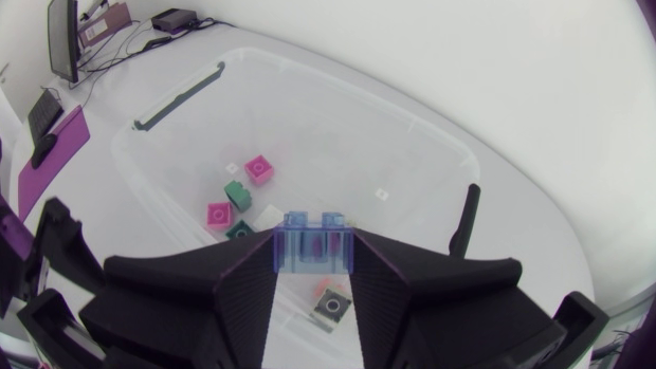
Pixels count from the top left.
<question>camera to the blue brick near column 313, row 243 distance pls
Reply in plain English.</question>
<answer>9.1 centimetres, roughly.</answer>
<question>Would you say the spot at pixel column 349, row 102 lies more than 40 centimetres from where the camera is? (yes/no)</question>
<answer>No</answer>
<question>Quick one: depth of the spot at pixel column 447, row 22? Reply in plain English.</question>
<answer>Estimated at 33.2 centimetres.</answer>
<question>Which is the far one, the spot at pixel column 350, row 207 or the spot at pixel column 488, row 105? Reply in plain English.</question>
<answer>The spot at pixel column 488, row 105 is deeper.</answer>
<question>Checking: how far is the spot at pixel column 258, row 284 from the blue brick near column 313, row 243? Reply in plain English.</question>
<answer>Straight line: 2.8 centimetres.</answer>
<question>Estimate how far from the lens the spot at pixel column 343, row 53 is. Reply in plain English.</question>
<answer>Roughly 52.1 centimetres from the viewpoint.</answer>
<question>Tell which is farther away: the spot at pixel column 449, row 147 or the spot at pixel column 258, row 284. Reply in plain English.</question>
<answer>It's the spot at pixel column 449, row 147.</answer>
